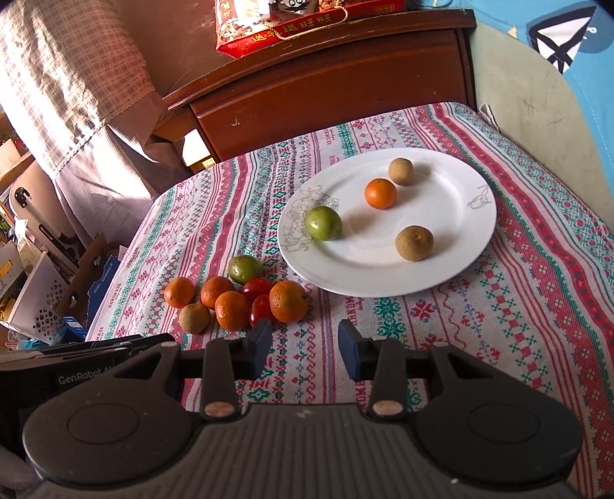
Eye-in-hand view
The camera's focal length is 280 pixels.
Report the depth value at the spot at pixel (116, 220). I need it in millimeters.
595 millimetres.
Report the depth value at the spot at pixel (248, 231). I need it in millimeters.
318 millimetres.
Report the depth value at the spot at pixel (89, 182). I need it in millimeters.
520 millimetres.
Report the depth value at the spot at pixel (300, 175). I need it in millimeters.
351 millimetres.
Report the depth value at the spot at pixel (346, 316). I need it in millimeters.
200 millimetres.
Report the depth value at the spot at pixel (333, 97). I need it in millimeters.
377 millimetres.
